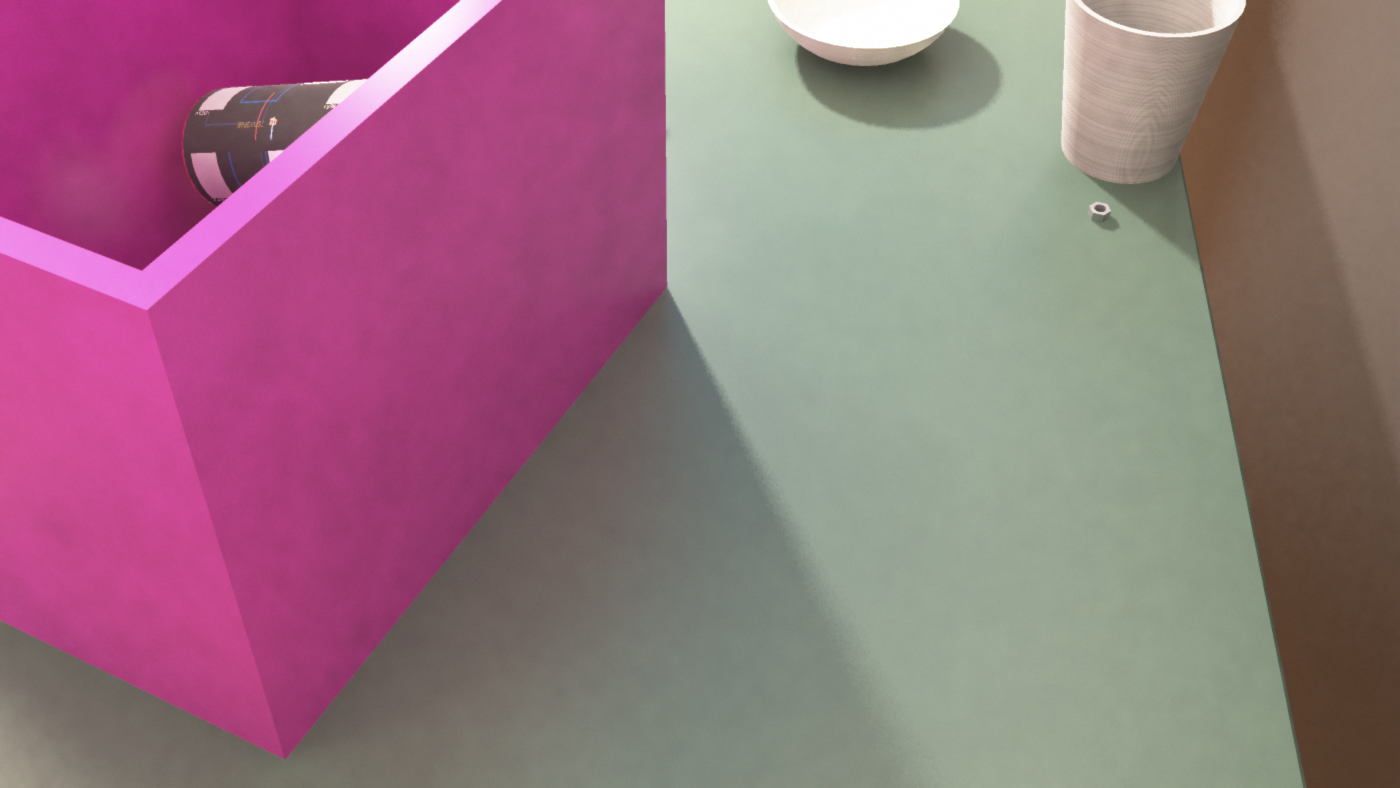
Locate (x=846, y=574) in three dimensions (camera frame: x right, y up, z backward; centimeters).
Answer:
(6.0, -7.3, -65.9)

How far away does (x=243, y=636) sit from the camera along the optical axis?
1.785 feet

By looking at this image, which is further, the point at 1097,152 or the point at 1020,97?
the point at 1020,97

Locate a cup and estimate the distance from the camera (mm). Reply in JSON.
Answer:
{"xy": [1138, 81], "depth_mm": 795}

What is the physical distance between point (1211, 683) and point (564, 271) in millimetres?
305

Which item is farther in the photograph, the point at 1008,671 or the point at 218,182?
the point at 218,182

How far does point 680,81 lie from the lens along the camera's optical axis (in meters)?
0.913

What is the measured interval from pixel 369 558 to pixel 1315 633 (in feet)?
2.096

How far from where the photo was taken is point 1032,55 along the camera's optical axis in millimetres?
935

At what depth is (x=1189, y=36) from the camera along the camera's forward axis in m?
0.772

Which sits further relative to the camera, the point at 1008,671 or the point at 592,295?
the point at 592,295

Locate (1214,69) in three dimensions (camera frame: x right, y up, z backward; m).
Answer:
(0.256, 0.161, -0.805)

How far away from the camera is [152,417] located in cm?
47.7

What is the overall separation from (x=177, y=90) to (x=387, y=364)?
0.714 feet

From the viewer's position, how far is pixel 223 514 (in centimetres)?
50.6

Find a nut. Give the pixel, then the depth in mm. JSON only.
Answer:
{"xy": [1099, 212], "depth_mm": 822}

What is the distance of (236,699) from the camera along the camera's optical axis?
1.904ft

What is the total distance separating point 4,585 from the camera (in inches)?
24.17

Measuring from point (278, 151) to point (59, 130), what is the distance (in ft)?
0.280
